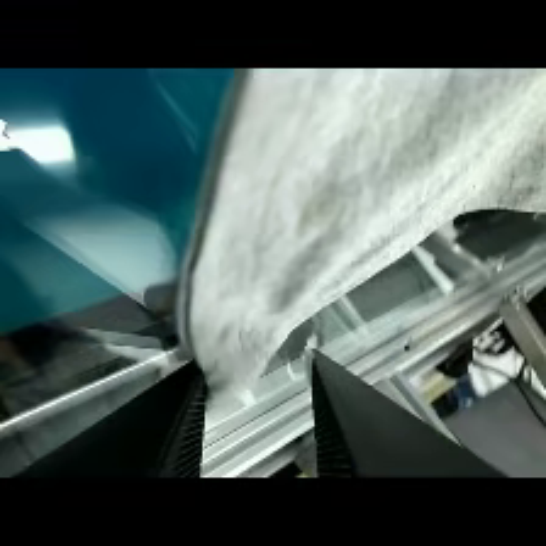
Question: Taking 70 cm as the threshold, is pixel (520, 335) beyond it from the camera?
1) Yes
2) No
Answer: 2

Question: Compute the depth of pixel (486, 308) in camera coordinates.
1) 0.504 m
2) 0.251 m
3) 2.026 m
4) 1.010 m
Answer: 1

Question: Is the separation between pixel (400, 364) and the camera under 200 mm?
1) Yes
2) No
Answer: 2

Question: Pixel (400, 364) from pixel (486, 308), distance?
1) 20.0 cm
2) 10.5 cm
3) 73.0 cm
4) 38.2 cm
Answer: 2

